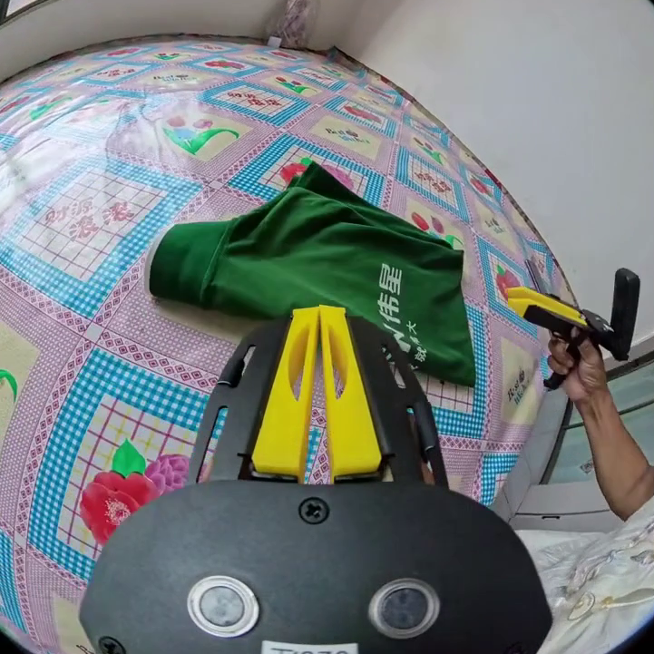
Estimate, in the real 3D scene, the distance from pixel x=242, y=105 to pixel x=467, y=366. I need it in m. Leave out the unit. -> 0.758
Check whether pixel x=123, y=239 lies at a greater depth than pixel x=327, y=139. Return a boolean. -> false
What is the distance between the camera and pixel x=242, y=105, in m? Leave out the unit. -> 0.464
